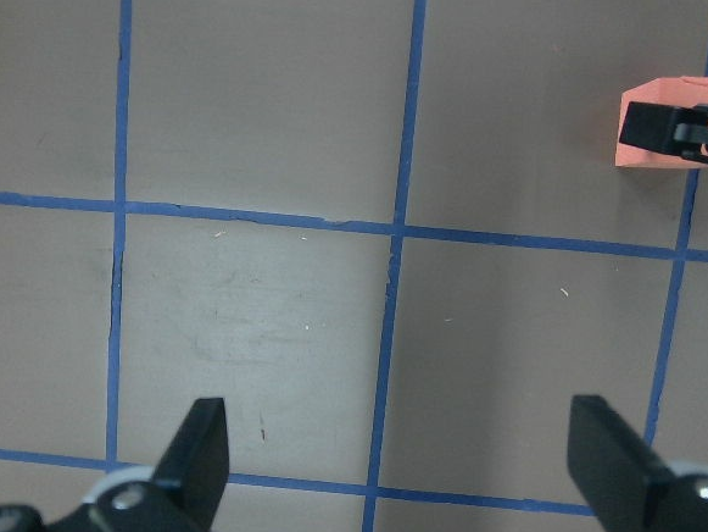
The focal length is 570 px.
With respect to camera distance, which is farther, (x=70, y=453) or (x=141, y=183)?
(x=70, y=453)

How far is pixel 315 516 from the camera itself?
0.522 metres

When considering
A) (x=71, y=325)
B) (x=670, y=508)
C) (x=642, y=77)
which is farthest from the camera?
(x=71, y=325)

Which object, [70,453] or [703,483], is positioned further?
[70,453]

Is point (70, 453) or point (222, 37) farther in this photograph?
point (70, 453)

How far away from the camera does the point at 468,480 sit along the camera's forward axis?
51.3cm

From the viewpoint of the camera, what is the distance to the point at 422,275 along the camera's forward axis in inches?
19.30

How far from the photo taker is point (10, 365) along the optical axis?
0.512m

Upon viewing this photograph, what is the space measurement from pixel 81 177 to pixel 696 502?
0.503m

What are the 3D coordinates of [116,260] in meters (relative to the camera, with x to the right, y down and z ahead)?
(-0.207, -0.005, 0.497)

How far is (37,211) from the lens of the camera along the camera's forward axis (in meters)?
0.493

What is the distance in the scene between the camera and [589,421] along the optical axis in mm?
131

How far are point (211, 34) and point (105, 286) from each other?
0.763ft

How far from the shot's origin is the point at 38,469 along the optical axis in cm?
52.4

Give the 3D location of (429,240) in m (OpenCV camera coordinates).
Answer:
(0.064, -0.021, 0.486)

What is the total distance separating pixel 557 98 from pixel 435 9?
123 millimetres

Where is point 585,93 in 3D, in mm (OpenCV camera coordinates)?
(190, -141, 467)

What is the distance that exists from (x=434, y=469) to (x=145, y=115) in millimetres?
397

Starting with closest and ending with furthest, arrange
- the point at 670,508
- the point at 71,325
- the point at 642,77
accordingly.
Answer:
the point at 670,508, the point at 642,77, the point at 71,325

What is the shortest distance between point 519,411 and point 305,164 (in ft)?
0.938

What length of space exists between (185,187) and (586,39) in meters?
0.353

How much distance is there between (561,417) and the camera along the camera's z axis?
19.78 inches

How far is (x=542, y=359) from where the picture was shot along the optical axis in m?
0.496
